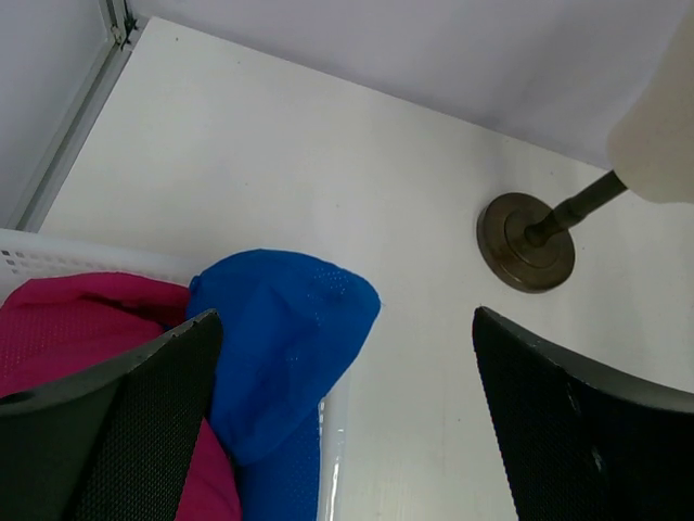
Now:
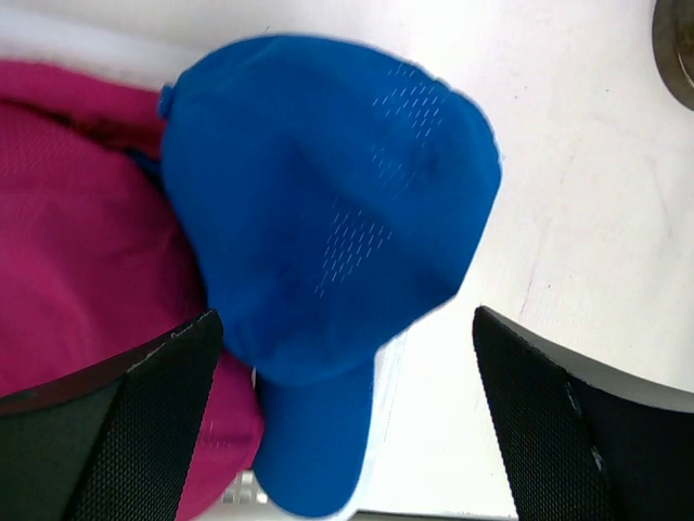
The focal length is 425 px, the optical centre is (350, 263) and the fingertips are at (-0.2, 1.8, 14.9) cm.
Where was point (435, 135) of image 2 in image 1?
[340, 287]
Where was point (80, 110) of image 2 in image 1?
[133, 297]
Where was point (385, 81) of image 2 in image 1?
[313, 266]
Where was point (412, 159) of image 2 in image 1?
[329, 296]
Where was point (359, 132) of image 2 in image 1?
[301, 282]
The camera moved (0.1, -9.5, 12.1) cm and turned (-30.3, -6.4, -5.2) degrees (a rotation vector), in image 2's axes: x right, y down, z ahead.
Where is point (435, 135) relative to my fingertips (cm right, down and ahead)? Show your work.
Match in image 1: (340, 287)
Lens distortion: small
Without the rotation = (340, 287) rotated by (30.3, 6.4, 5.2) degrees = (399, 47)
Shift in y = 47 − 135 = -88 px
Pixels from centre = 47 − 263 = -216 px
Depth = (focal length × move down − pixels from centre × move ahead) / shift = (425 × (-9.5) − (-216) × 12.1) / (-88) = (-4037.5 − (-2613.6)) / (-88) = -1423.9 / (-88) = 16.2 cm
Right of the camera = (x − centre x) × depth / focal length = (435 − 350) × 16.2 / 425 = 3.2 cm
Down from the camera = (y − centre y) × depth / focal length = (135 − 263) × 16.2 / 425 = -4.9 cm
Offset = (right, down, depth) − fingertips = (3.2, -4.9, 16.2) − (-0.2, 1.8, 14.9) = (3.4, -6.7, 1.3) cm
Between the fingers? no
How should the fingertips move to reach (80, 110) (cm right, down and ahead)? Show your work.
Match in image 1: (133, 297)
Lens distortion: small
Without the rotation = (133, 297) rotated by (30.3, 6.4, 5.2) degrees = (178, 43)
Shift in x = 178 − 80 = 98 px
Pixels from centre = 178 − 350 = -172 px
Depth = (focal length × move right − pixels from centre × move ahead) / shift = (425 × 0.1 − (-172) × 12.1) / 98 = (42.5 − (-2081.2)) / 98 = 2123.7 / 98 = 21.7 cm
Right of the camera ≈ -14.0 cm
Down from the camera ≈ -7.9 cm
Offset = (right, down, depth) − fingertips = (-14.0, -7.9, 21.7) − (-0.2, 1.8, 14.9) = (-13.8, -9.7, 6.8) cm
Between the fingers? no
